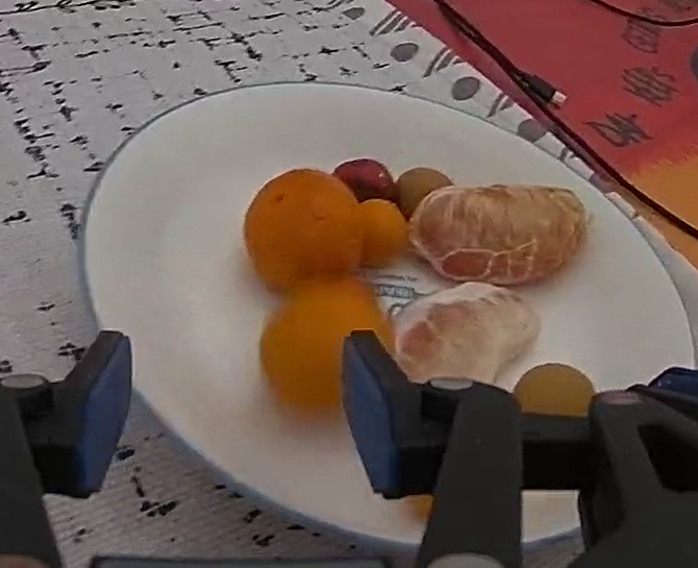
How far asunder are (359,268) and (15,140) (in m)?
0.148

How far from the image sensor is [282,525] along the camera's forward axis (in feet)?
0.681

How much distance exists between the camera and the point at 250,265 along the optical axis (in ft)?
0.883

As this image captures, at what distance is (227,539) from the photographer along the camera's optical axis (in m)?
0.200

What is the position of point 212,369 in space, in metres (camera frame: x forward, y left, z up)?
(0.231, 0.041, -0.026)

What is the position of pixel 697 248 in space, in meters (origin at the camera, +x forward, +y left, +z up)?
(0.377, -0.183, 0.013)

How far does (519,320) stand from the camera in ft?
0.875

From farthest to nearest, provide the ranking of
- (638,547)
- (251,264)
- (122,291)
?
(251,264) → (122,291) → (638,547)

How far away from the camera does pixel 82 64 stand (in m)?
0.335

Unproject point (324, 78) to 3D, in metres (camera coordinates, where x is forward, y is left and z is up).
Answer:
(0.391, 0.012, 0.106)

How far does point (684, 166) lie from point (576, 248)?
0.638 feet

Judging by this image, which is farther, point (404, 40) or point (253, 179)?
point (404, 40)

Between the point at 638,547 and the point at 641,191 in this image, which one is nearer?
the point at 638,547

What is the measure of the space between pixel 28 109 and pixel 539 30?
0.383m

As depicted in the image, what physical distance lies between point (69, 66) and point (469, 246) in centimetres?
20.0

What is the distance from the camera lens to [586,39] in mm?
556

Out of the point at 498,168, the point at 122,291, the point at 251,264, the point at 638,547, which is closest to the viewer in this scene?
the point at 638,547

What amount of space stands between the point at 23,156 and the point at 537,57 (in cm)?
35.2

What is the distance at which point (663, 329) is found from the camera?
0.257m

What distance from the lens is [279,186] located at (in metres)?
0.256

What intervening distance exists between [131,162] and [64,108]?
0.090m

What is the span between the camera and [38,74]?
0.321 meters

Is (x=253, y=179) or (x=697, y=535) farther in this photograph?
(x=253, y=179)
